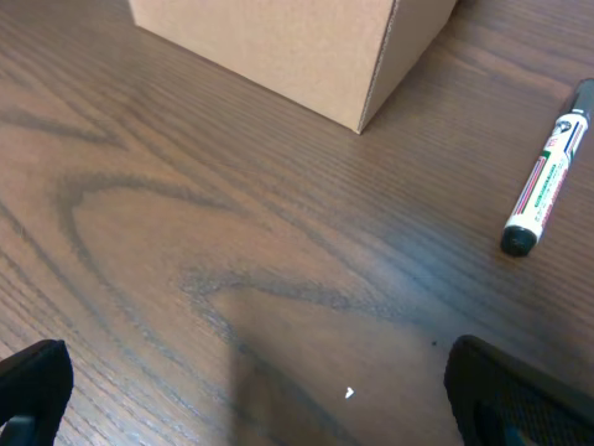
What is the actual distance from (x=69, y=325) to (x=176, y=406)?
6.5cm

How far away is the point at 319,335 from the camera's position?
0.188 meters

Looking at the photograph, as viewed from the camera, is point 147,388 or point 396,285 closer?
point 147,388

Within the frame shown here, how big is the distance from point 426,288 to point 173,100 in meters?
0.188

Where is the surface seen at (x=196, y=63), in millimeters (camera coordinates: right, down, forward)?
(-70, -111, 272)

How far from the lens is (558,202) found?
0.232 m

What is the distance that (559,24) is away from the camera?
0.312m

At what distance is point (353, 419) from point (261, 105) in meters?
0.184

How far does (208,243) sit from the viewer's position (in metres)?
0.206

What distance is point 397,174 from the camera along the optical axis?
0.771 feet

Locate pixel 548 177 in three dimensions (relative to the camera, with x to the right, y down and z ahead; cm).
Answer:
(12.8, -2.3, 21.9)

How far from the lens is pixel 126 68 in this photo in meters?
0.267

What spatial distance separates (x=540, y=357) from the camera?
0.624 feet

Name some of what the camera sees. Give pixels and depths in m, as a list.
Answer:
- marker (548, 167): 0.223 m

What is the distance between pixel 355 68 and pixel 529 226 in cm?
11.4

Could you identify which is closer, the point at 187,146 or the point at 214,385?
the point at 214,385

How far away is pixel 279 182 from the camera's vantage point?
227 millimetres

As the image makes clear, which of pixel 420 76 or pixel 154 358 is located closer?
pixel 154 358
